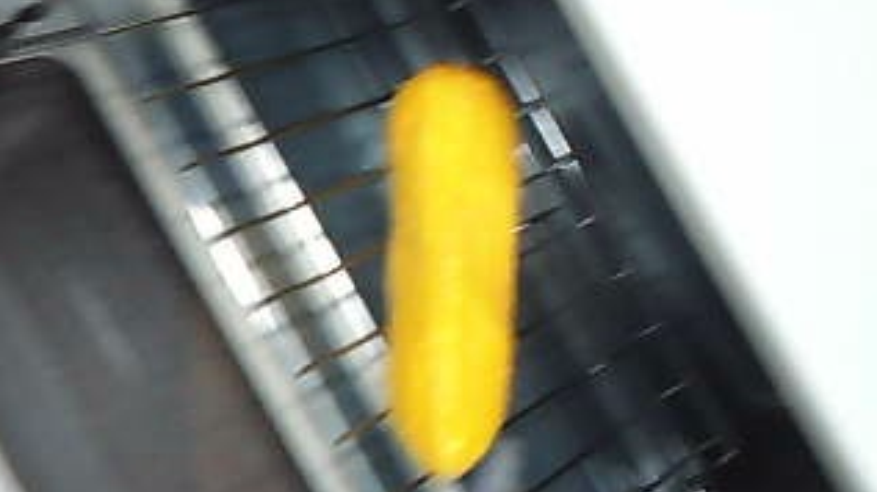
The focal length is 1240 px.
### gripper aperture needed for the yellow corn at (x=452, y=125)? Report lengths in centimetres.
Around 3.8 centimetres across.

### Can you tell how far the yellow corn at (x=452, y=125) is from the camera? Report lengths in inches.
Estimated at 14.9 inches.

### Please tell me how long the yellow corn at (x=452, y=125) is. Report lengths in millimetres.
Around 128 millimetres, longest side.

